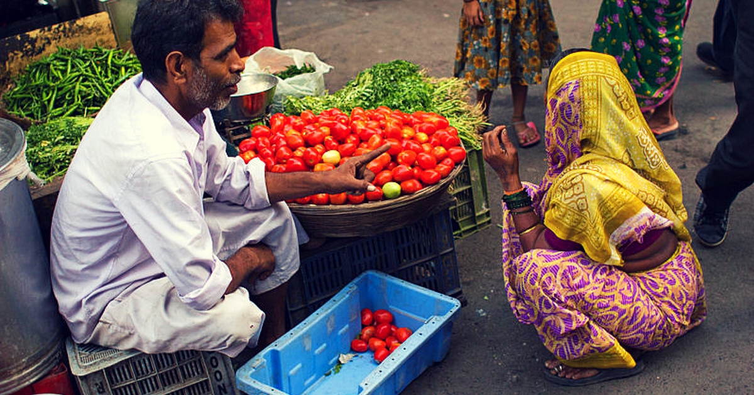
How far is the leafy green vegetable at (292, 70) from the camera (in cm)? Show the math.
Edges: (274, 75), (312, 65)
Real span ≈ 26.3 cm
Apparent span = √((312 − 274)² + (75 − 65)²) = 39 px
Focal length ≈ 680 px
Distance = focal length × real span / apparent span = 680 × 26.3 / 39 = 458.6 cm
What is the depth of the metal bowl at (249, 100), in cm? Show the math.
Edges: (215, 121), (277, 78)
Real span ≈ 42.5 cm
Apparent span = √((277 − 215)² + (121 − 78)²) = 75 px
Distance = focal length × real span / apparent span = 680 × 42.5 / 75 = 385.3 cm
